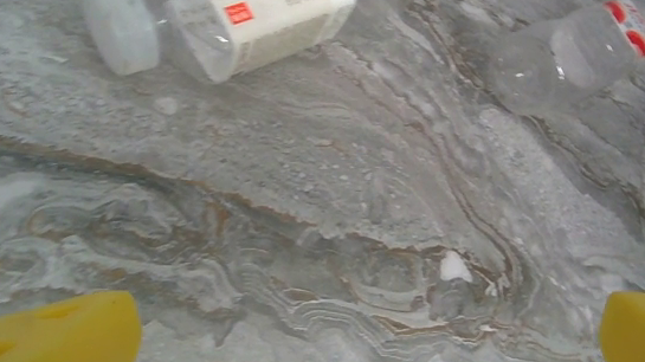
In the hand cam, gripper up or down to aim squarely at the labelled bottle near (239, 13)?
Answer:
Up.
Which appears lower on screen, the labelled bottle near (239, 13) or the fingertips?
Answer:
The fingertips.
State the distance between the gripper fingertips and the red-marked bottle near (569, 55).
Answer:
266 millimetres.
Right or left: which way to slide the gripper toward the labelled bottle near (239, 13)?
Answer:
Left.
